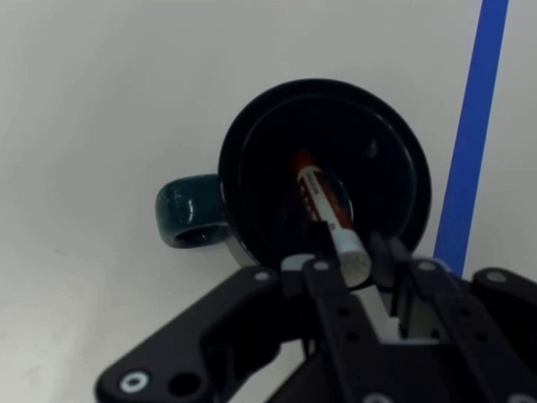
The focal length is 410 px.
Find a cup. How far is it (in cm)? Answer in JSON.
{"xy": [238, 206], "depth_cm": 18.1}
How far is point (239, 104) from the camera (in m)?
0.292
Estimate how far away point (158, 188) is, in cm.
26.9
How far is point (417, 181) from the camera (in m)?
0.199
